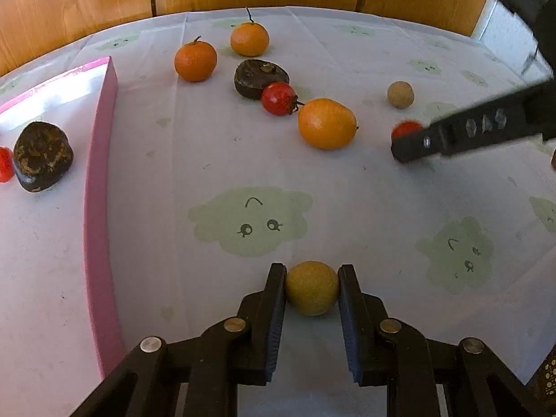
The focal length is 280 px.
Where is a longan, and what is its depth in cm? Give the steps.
Pixel: (311, 287)
Opposite edges: (312, 260), (312, 316)
Size in pixels = 316 - 260 = 56 px
Physical size ~ 2.3 cm
Depth = focal length * physical size / size in pixels = 280 * 2.3 / 56 = 11.5 cm
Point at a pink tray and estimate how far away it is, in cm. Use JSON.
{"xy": [99, 173], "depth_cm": 12.7}
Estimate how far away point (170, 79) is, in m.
0.216
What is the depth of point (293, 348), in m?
0.109
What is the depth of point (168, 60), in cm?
23.7
